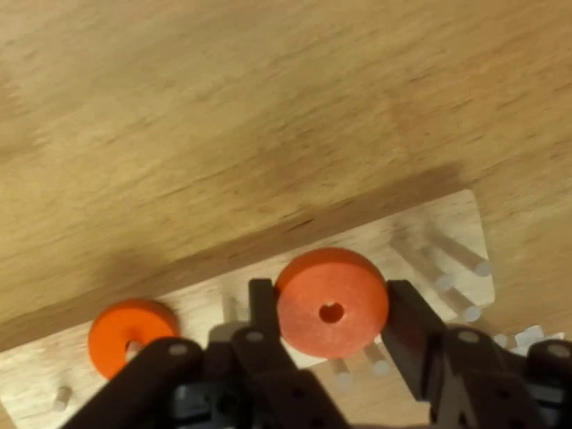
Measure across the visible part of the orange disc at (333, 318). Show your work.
Real size: about 3.6 cm
Edges: (327, 248), (337, 357)
Apparent size = sqrt((337 - 327)^2 + (357 - 248)^2) = 109 px
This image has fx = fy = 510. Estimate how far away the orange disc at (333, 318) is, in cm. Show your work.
Depth = focal length * real size / apparent size = 510 * 3.6 / 109 = 16.8 cm
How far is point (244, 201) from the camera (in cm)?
21.2
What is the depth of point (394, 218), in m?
0.205
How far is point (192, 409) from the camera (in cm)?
11.6
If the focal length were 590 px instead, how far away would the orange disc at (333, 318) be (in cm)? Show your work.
Depth = focal length * real size / apparent size = 590 * 3.6 / 109 = 19.5 cm
